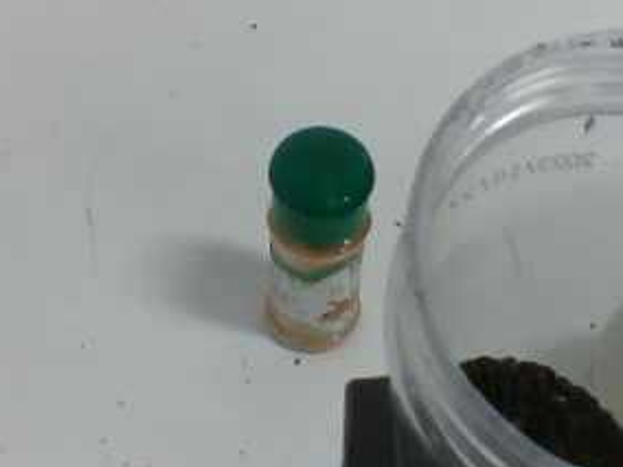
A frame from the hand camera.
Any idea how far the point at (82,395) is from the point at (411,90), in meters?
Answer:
0.204
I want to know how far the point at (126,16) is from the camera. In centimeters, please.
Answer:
61.5
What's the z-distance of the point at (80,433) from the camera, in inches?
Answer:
19.8
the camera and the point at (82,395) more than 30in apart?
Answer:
No
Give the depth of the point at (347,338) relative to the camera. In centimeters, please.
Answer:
52.9
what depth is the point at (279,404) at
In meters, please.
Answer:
0.512
